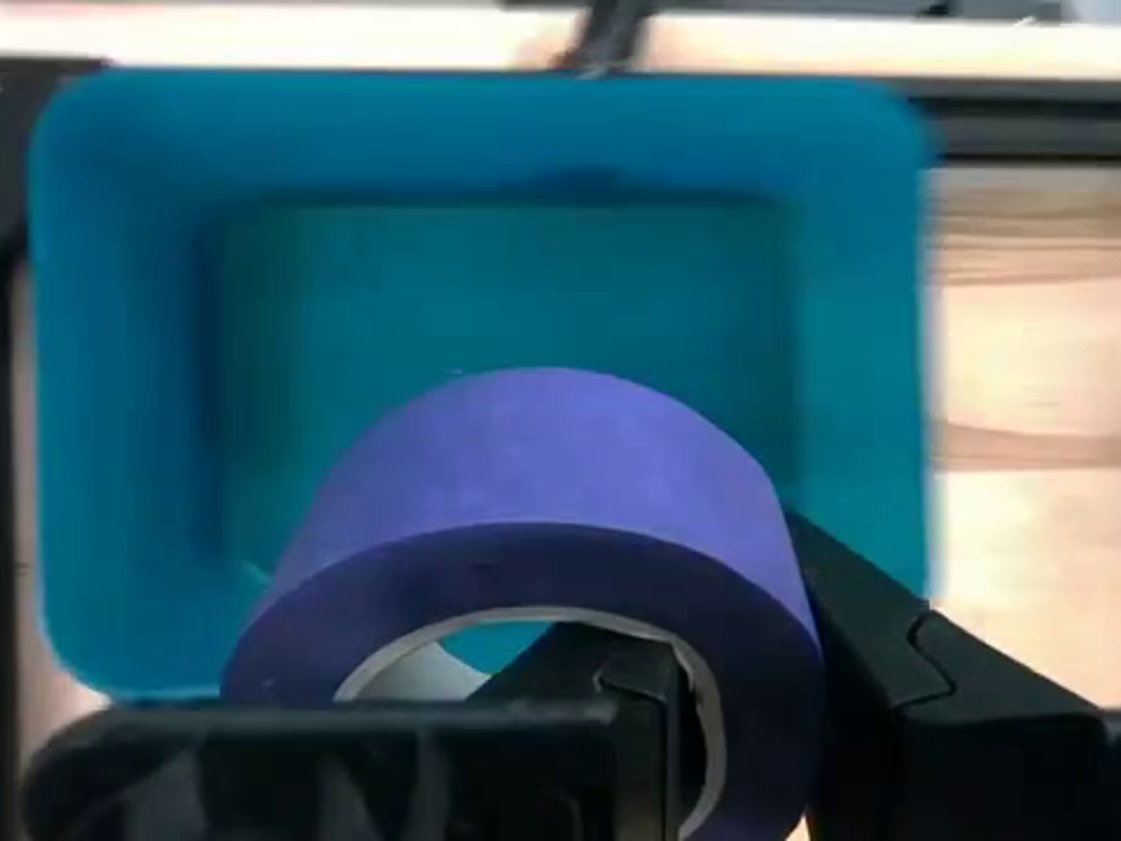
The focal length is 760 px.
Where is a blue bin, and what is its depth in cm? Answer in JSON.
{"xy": [330, 237], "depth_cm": 21.7}
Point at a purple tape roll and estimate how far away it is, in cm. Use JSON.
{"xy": [542, 498], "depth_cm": 6.5}
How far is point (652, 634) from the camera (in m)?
0.069
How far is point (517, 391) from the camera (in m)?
0.081
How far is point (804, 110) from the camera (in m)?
0.168
